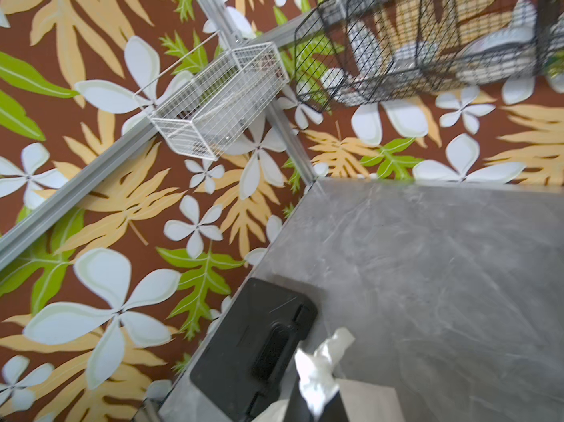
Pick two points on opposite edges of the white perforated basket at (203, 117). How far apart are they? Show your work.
True size ≈ 30.0 cm
Edge pixels: (158, 130), (288, 77)
Size in pixels = √((288 − 158)² + (130 − 77)²) = 140 px
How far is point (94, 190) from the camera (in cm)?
51.4
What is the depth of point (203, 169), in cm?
66.8
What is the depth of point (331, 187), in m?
0.828
